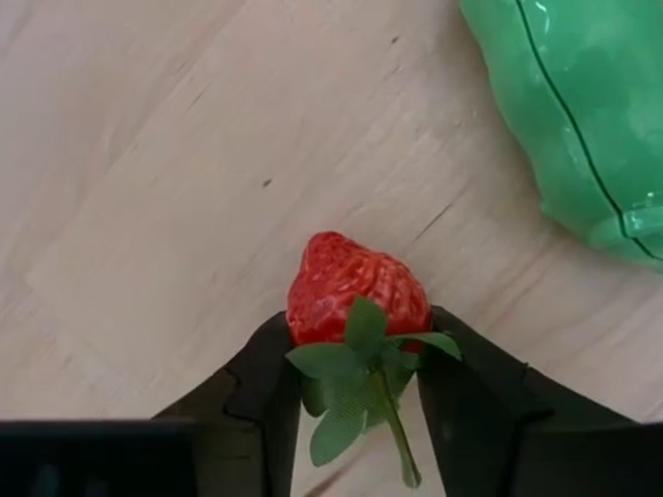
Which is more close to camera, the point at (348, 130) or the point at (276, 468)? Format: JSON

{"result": "point at (276, 468)"}

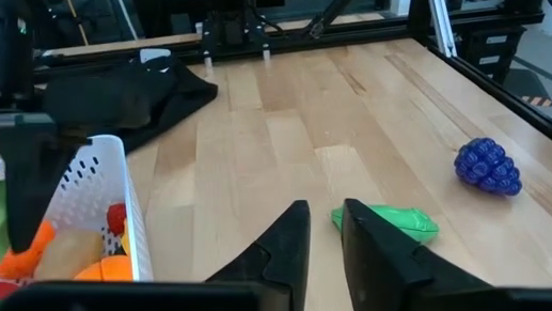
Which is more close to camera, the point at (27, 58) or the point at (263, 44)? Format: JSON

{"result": "point at (27, 58)"}

